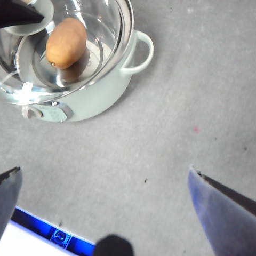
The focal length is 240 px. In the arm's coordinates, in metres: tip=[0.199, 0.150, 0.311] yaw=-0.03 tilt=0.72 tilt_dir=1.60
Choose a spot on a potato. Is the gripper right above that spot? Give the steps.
Potato: at (65, 42)
Spot straight below the gripper: (116, 201)
Gap right in the picture ≈ -0.079 m
Gap up in the picture ≈ 0.237 m
Picture right, in the arm's axes = (cos(yaw), sin(yaw)) = (cos(-0.03), sin(-0.03)) = (1.000, -0.030)
Picture up, in the arm's axes = (-sin(yaw), cos(yaw)) = (0.030, 1.000)
Move = gap right × picture right + gap up × picture up = -0.079 × (1.000, -0.030) + 0.237 × (0.030, 1.000) = (-0.072, 0.239) m
Goal = tip + move = (0.199, 0.150) + (-0.072, 0.239) = (0.127, 0.389) m
Length of the move = √((-0.072)² + 0.239²) = 0.250 m
Lined up (within 0.02 m)? 0.250 ≥ 0.02, so no
